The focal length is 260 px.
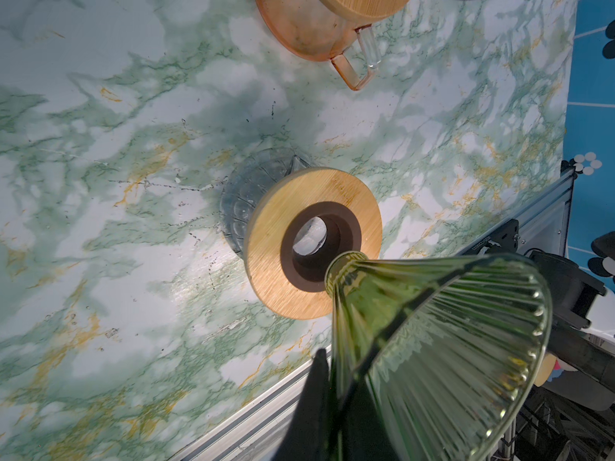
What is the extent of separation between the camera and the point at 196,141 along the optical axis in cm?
22.4

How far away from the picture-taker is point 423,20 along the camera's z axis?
267mm

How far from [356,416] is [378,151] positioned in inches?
10.85

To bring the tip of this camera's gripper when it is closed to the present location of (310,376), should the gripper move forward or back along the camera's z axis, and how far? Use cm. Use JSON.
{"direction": "back", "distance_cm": 1.7}

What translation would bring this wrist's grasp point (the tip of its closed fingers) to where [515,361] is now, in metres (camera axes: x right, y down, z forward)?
(0.076, 0.006, 0.004)

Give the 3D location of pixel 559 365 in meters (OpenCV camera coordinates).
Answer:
(0.693, 0.349, 0.664)

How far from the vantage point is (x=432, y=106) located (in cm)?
30.6

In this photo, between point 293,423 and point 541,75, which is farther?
point 541,75

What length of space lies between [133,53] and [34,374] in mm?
244

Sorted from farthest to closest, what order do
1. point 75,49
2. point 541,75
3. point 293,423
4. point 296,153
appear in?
point 541,75
point 296,153
point 75,49
point 293,423

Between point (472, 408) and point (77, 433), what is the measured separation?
325 millimetres

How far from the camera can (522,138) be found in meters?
0.398

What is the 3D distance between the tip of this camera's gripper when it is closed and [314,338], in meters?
0.260

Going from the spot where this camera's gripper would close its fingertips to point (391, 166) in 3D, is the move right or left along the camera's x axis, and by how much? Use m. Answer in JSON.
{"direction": "right", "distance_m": 0.096}

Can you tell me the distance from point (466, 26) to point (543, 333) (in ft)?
1.172

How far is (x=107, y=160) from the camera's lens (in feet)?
0.679

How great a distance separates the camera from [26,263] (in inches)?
8.28

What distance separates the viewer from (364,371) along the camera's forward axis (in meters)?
0.070

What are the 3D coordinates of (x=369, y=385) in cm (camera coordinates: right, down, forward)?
(1.8, 4.1, 7.6)

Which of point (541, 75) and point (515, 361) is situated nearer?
point (515, 361)

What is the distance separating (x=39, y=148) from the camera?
0.630ft

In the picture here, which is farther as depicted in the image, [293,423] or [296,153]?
[296,153]

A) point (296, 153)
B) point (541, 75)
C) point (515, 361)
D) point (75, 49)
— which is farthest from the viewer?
point (541, 75)

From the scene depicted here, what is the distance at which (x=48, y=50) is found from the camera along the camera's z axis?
178 mm

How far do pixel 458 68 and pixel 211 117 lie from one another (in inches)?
12.05

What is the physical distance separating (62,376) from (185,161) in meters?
0.193

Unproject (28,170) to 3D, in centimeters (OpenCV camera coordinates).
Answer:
(-18.7, -3.9, 19.4)
